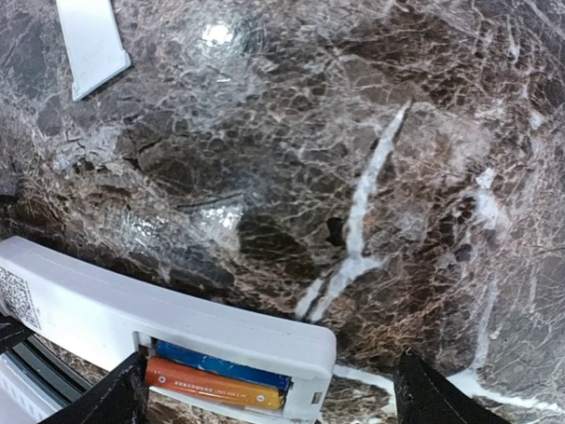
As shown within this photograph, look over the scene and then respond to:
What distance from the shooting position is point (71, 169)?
0.102 metres

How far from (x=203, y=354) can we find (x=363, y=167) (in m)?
0.070

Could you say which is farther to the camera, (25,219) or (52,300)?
(25,219)

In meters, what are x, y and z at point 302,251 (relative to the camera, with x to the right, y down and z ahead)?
(0.006, 0.011, 0.093)

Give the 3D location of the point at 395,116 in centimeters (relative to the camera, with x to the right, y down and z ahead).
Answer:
(3.0, -2.5, 7.9)

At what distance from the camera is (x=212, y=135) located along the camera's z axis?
0.089 metres

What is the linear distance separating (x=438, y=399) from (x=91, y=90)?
0.463ft

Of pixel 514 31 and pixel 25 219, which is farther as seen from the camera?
pixel 25 219

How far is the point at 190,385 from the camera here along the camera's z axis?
0.085m

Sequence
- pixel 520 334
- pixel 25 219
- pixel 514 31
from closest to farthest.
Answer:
1. pixel 514 31
2. pixel 520 334
3. pixel 25 219

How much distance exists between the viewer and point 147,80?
0.088 meters

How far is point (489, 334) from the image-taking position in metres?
0.088

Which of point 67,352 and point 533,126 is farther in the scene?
point 67,352

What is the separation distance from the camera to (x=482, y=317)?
0.088m

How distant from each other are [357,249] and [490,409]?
9.7cm

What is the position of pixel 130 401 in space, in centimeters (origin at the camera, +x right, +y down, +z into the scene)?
(-4.5, 5.7, 7.7)

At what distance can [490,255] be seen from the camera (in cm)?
8.3

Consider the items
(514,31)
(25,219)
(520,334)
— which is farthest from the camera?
(25,219)

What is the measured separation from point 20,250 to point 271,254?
10.6 centimetres

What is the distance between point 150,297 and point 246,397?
0.142 ft

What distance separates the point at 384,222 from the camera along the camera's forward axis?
0.087 meters

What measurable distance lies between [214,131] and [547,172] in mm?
101

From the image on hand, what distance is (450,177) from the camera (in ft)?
0.262
